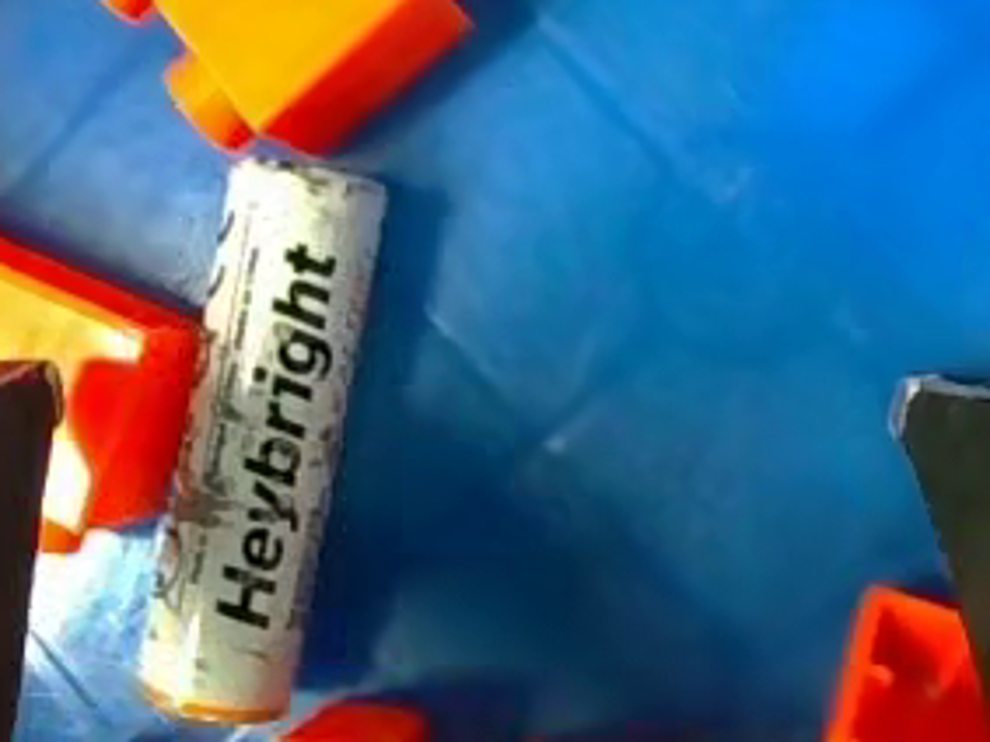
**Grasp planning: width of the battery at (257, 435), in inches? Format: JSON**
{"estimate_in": 0.5}

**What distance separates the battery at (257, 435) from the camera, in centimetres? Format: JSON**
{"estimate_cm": 11.3}

